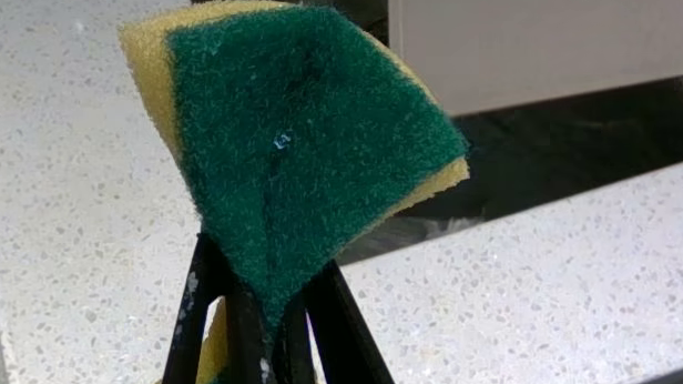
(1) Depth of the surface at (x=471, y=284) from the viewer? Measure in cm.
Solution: 36.0 cm.
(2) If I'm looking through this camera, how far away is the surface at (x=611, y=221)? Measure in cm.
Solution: 39.2 cm from the camera.
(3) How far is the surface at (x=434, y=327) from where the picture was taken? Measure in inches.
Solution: 13.6 in, roughly.
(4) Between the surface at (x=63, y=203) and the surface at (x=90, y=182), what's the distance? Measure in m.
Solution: They're about 0.018 m apart.
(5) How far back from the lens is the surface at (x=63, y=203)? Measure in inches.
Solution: Looks like 14.1 in.
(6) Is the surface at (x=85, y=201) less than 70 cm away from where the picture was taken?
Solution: yep
